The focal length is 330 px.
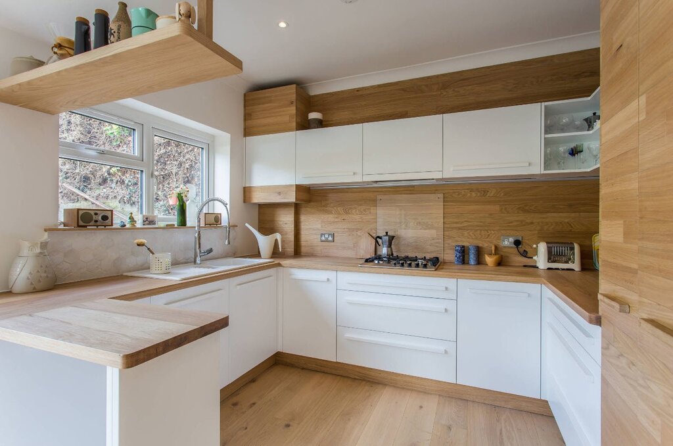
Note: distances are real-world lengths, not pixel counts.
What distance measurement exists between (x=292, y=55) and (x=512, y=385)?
2796 mm

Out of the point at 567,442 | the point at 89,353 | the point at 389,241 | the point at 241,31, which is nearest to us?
the point at 89,353

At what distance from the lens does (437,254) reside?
2758 mm

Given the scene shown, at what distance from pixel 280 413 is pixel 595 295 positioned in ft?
6.13

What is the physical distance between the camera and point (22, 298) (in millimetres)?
1472

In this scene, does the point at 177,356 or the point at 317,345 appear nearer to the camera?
the point at 177,356

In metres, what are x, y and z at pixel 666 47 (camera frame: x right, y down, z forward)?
(0.79, -0.42, 0.79)

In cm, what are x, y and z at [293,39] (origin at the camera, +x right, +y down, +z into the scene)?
(-31, -130, 232)

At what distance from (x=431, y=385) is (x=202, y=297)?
1662 millimetres

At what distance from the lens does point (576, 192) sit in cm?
238

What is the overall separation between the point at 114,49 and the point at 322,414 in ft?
7.04

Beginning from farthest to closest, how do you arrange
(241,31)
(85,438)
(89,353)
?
(241,31) → (85,438) → (89,353)

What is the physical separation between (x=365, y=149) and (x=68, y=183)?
6.72ft

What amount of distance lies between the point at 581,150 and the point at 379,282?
1.64 m

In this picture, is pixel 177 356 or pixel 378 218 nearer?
pixel 177 356

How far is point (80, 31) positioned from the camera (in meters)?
1.31

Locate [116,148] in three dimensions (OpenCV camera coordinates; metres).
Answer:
(-1.55, -0.52, 2.29)

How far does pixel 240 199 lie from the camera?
3.15 metres

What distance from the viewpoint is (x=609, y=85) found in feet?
3.79

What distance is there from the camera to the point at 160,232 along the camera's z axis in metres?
2.41

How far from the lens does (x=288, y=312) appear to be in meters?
2.67

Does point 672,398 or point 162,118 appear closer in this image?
point 672,398

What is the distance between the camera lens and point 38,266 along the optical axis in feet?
5.36
